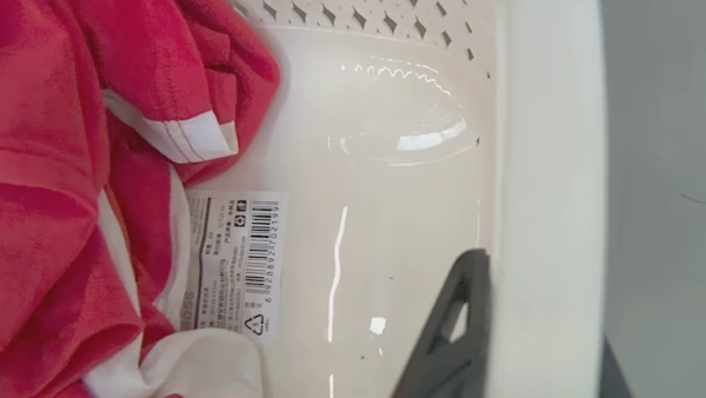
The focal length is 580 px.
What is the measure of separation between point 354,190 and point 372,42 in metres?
0.06

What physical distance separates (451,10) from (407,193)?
0.237ft

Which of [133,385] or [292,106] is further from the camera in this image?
[292,106]

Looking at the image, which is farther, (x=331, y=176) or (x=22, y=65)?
(x=331, y=176)

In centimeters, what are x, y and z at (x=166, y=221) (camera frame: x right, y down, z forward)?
(-6.3, 0.8, 22.2)

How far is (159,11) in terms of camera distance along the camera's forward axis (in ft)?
0.65

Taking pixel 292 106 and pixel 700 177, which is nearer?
pixel 700 177

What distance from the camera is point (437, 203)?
21.3cm

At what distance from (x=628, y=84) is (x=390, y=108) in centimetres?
9.0

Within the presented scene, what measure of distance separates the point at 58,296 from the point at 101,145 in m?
0.04

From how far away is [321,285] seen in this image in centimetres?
22.5

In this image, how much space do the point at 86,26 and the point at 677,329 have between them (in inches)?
8.63

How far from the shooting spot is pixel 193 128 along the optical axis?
0.695ft

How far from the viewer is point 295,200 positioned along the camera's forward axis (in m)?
0.23

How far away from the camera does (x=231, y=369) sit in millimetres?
215

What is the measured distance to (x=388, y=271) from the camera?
218 mm

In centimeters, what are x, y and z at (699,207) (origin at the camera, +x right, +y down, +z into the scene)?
(12.2, 0.4, 18.5)

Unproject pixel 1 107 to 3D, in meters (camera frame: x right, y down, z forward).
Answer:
(-0.093, -0.025, 0.180)

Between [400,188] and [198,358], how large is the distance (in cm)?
8.7

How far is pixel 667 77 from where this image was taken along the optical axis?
0.19 m

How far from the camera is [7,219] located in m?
0.18
